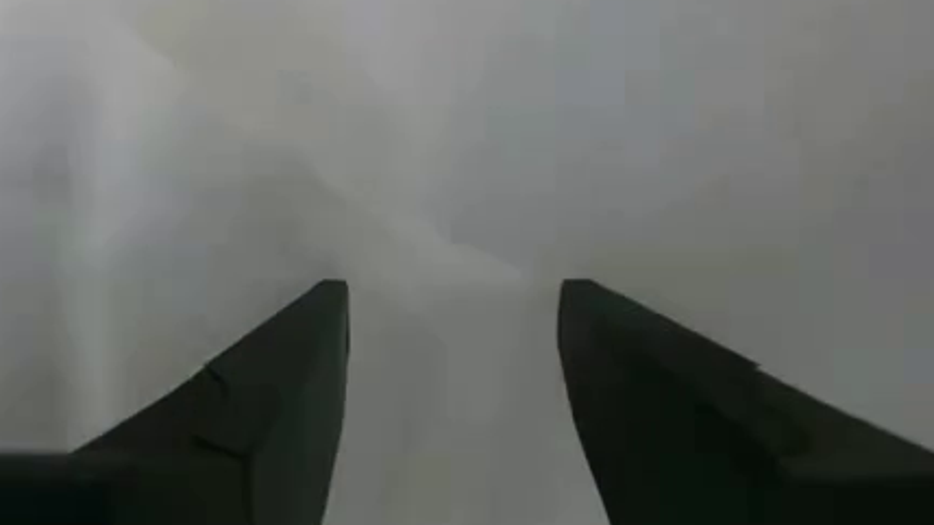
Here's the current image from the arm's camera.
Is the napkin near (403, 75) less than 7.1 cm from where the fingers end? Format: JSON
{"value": true}
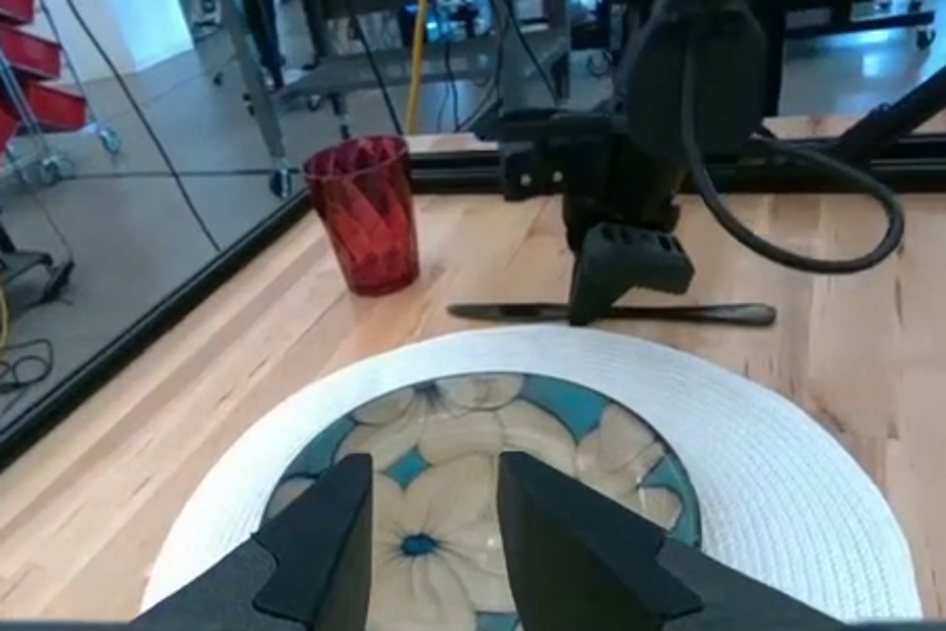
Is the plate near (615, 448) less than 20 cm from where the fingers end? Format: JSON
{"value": false}
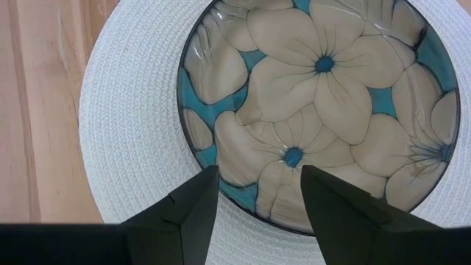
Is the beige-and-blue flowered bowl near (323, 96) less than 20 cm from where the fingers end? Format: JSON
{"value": true}
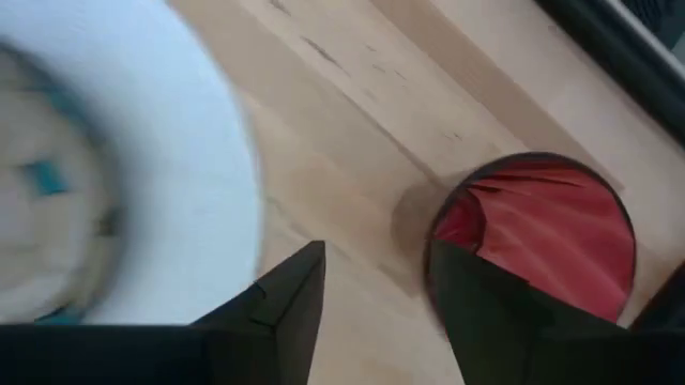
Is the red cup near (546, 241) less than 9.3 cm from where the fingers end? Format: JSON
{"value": false}
